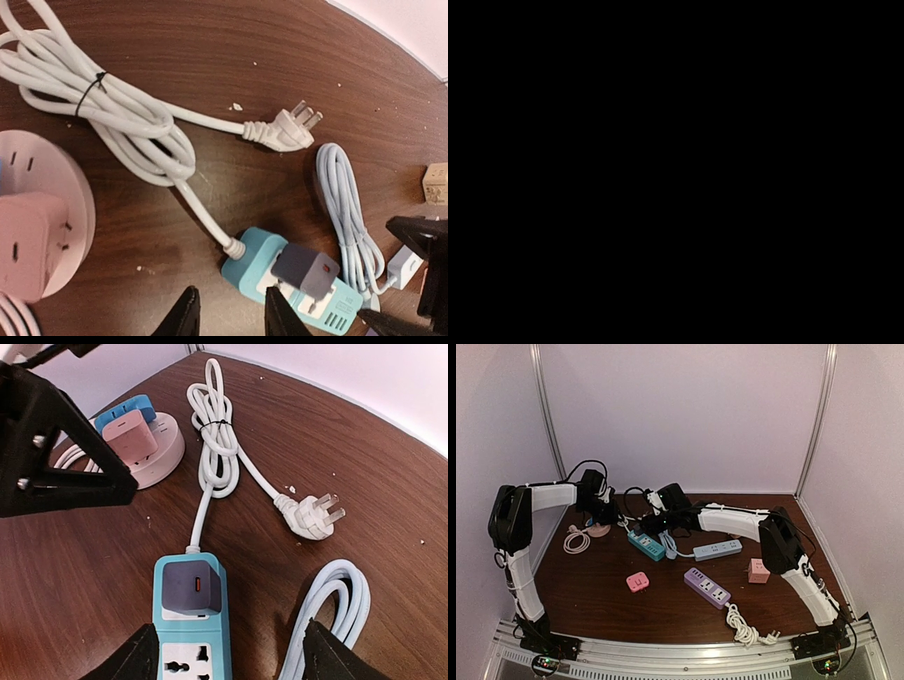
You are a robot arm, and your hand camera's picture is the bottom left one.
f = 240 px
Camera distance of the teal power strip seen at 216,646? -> ~13.3 centimeters
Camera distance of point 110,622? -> ~17.8 centimeters
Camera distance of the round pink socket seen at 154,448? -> ~22.7 centimeters
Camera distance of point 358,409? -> ~26.5 centimeters
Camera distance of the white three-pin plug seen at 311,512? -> ~16.9 centimeters
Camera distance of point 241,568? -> ~18.8 centimeters
